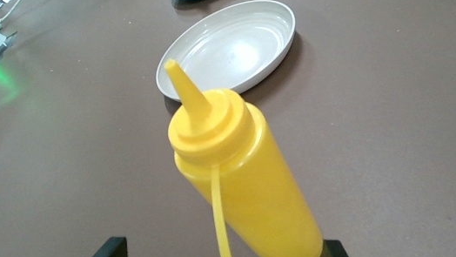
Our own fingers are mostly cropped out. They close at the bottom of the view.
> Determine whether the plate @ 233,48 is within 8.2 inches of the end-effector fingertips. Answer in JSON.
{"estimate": false}
